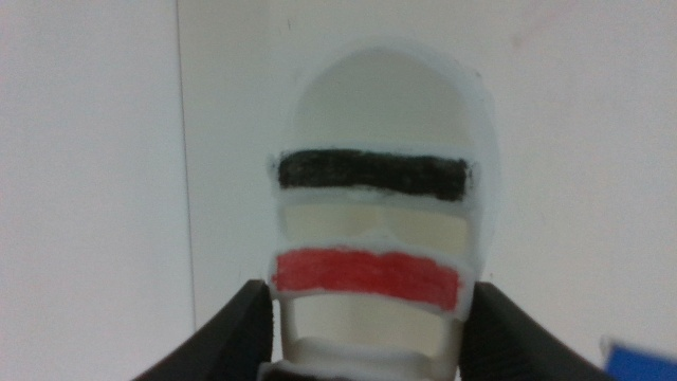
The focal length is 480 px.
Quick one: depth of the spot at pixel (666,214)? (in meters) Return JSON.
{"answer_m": 0.236}
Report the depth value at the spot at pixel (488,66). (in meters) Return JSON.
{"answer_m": 0.254}
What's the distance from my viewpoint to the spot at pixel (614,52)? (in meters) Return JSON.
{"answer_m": 0.228}
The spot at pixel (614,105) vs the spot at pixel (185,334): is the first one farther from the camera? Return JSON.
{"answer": false}
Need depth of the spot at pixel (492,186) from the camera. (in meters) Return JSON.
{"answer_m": 0.268}
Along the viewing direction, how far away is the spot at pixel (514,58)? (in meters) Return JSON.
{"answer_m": 0.247}
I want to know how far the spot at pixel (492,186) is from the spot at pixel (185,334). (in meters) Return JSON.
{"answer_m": 0.283}
